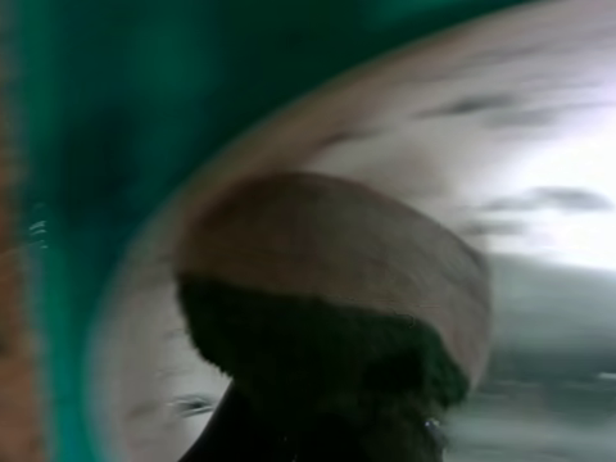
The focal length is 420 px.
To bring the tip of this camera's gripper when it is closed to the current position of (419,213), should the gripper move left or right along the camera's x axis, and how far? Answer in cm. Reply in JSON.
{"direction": "right", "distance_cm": 2.9}

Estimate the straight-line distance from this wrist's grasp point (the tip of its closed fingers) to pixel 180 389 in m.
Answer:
0.031

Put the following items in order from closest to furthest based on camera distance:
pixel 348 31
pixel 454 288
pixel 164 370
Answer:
pixel 348 31, pixel 454 288, pixel 164 370

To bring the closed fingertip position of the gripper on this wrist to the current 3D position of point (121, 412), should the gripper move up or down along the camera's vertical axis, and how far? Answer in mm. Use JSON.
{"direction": "down", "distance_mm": 20}

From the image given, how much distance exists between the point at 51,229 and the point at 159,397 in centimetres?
5.4

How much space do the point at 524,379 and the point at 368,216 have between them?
0.182 feet

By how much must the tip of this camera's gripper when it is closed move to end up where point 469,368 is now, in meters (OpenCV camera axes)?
(0.044, -0.003, 0.002)

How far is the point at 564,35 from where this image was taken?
64mm

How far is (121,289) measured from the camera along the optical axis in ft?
0.319

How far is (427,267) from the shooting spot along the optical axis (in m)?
0.084

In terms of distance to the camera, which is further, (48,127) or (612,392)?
(612,392)

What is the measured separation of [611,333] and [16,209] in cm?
13.2

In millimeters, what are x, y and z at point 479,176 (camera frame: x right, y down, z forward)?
(30, -10, 77)

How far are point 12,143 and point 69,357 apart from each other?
0.204ft

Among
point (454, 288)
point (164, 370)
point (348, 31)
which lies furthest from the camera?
point (164, 370)

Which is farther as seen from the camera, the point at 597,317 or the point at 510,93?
the point at 597,317

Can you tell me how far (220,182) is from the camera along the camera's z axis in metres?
0.080

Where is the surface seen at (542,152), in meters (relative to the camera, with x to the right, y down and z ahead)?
(0.039, -0.013, 0.073)

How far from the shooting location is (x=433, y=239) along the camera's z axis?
0.083m

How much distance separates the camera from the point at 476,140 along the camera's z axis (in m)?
0.073

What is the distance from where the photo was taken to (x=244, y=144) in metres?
0.076

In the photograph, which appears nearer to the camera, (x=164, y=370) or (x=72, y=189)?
(x=72, y=189)

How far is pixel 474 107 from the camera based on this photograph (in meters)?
0.071

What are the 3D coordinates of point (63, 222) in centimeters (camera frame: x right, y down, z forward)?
(-5.4, -0.2, 8.9)

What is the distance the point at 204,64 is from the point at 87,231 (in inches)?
1.85

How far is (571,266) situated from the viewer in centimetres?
8.3

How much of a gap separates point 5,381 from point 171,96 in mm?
113
